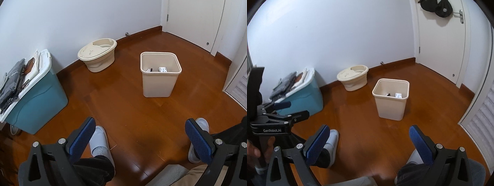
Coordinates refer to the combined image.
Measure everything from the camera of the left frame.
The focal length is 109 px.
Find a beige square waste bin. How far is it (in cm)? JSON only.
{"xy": [160, 75], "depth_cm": 59.1}
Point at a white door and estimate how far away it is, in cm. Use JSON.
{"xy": [195, 12], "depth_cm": 96.0}
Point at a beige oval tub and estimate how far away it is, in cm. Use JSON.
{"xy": [98, 54], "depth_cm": 79.9}
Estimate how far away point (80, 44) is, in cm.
90.2
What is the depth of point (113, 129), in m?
0.617
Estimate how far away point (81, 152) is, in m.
0.076
